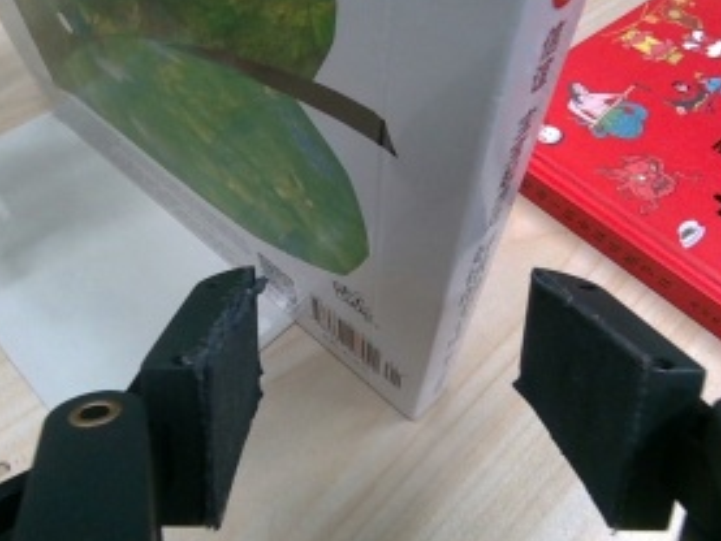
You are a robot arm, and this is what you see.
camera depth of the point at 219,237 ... 168 millimeters
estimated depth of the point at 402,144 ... 86 millimeters
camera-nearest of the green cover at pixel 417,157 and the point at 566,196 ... The green cover at pixel 417,157
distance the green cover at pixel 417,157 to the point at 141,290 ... 117 millimeters
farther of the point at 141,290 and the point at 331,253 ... The point at 141,290
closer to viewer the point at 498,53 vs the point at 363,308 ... The point at 498,53
